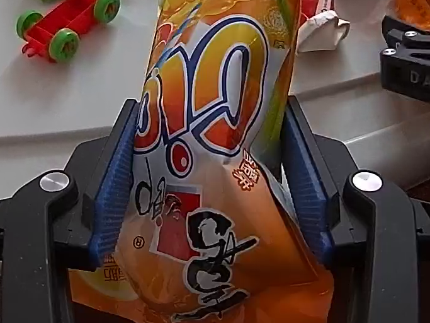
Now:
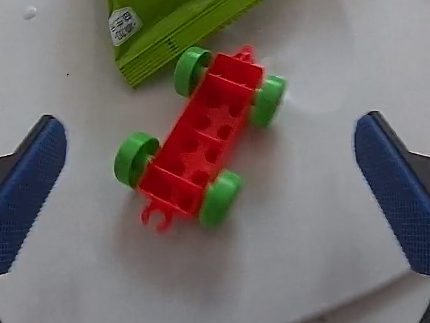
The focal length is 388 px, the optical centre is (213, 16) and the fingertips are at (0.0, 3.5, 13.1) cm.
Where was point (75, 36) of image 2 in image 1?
out of view
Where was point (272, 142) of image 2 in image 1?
[109, 33]
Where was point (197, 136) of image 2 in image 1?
[65, 21]
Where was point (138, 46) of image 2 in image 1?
out of view
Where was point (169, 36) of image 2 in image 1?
out of view
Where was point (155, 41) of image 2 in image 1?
out of view
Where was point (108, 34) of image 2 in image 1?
out of view
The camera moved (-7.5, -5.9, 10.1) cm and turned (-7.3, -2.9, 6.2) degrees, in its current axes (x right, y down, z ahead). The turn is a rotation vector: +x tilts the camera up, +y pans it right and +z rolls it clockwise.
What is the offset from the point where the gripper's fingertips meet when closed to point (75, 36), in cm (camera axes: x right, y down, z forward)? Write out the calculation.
In image 1: out of view, so can't triangulate
Estimated depth ≈ 16.8 cm
Right of the camera ≈ -6.2 cm
Down from the camera ≈ 0.9 cm
From the fingertips = (right, down, depth) − fingertips = (-6.2, 0.9, 16.8) − (0.0, 3.5, 13.1) = (-6.2, -2.6, 3.7) cm
If I closed now, would that point be between the fingertips? no
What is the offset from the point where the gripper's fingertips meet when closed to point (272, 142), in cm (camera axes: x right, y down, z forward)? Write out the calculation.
In image 1: (109, 33)
Lens distortion: small
Corrected for the turn = (109, 33) rotated by (7.3, 2.9, -6.2) degrees = (129, -6)
Disparity in y = -6 − 142 = -148 px
Pixels from centre = -6 − 16 = -22 px
Depth = (focal length × move down − pixels from centre × move ahead) ÷ disparity = (388 × (-5.9) − (-22) × 10.1) ÷ (-148) = (-2289.2 − (-222.2)) ÷ (-148) = -2067 ÷ (-148) = 14.0 cm
Right of the camera ≈ 2.2 cm
Down from the camera ≈ 4.7 cm
From the fingertips = (right, down, depth) − fingertips = (2.2, 4.7, 14.0) − (0.0, 3.5, 13.1) = (2.2, 1.2, 0.9) cm
If I closed now, would that point be between the fingertips? maybe
